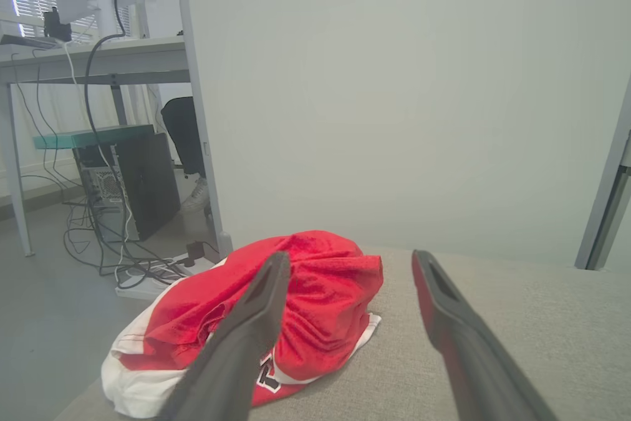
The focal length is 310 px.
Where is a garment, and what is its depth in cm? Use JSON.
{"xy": [179, 120], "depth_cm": 125.0}
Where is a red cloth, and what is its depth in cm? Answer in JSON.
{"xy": [338, 275], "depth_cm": 28.3}
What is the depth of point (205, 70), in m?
0.720
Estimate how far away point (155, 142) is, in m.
1.506
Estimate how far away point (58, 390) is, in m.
0.662
